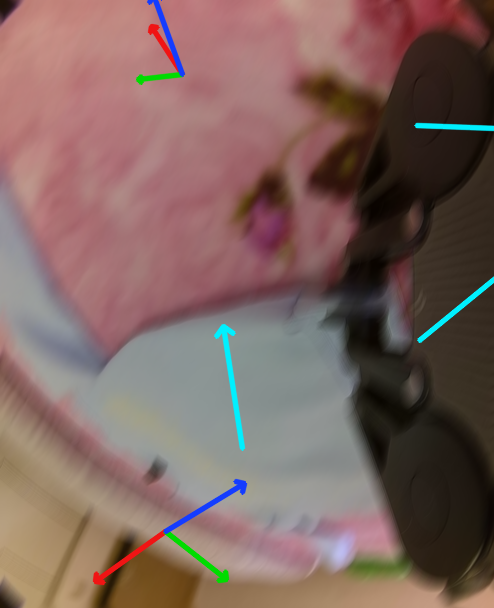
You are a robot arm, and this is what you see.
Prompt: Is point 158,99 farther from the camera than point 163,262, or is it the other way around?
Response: point 163,262

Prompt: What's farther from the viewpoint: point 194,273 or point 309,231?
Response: point 194,273

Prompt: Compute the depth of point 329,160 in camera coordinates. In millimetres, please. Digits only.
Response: 140

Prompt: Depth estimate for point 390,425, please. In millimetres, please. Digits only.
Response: 62

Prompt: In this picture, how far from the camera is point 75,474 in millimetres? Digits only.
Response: 469

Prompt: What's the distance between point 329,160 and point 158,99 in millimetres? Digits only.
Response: 114

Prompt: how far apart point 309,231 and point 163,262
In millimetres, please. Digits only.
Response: 109

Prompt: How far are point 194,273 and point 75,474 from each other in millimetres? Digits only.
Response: 642

